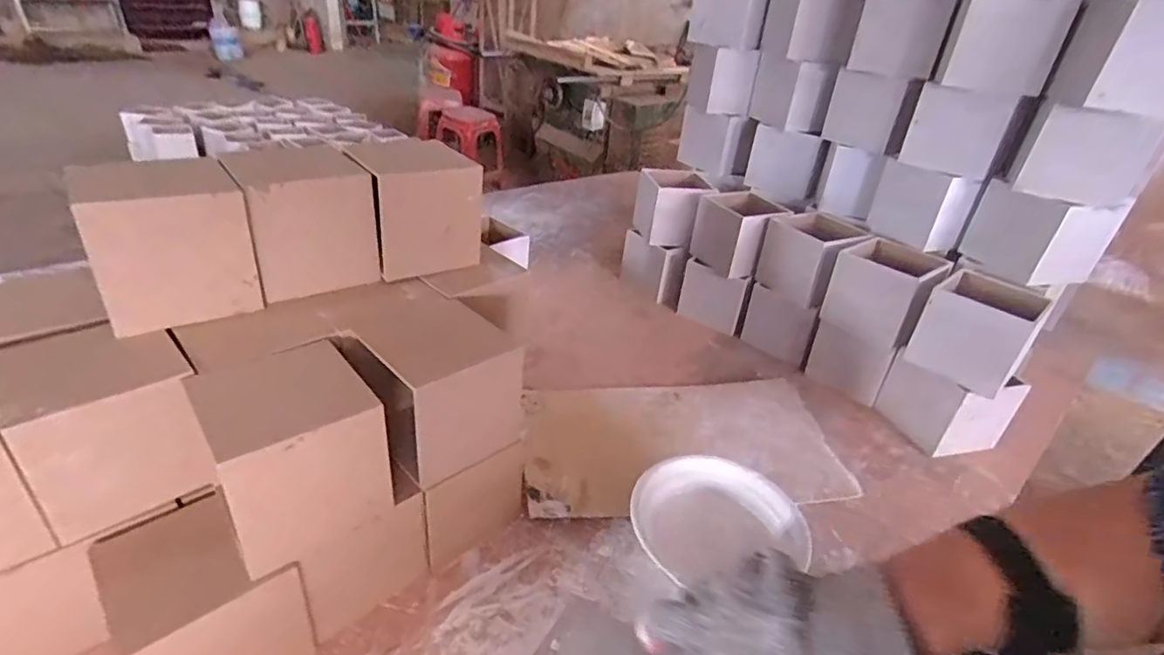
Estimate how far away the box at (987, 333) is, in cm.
71.9
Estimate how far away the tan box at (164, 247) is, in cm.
48.8
